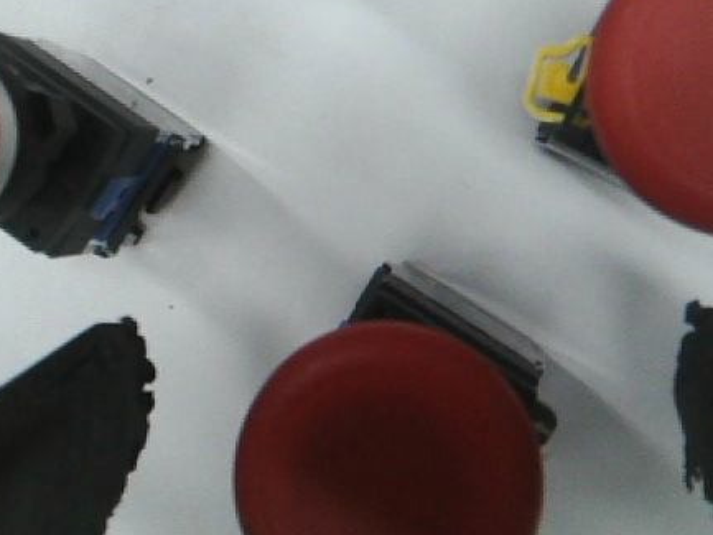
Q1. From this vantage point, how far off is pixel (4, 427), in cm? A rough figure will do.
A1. 8 cm

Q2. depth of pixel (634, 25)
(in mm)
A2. 91 mm

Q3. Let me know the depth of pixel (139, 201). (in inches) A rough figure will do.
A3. 6 in

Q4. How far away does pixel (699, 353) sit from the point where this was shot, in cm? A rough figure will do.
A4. 11 cm

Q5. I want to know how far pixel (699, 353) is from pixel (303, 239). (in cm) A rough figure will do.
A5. 9 cm

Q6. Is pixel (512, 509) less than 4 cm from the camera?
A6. No

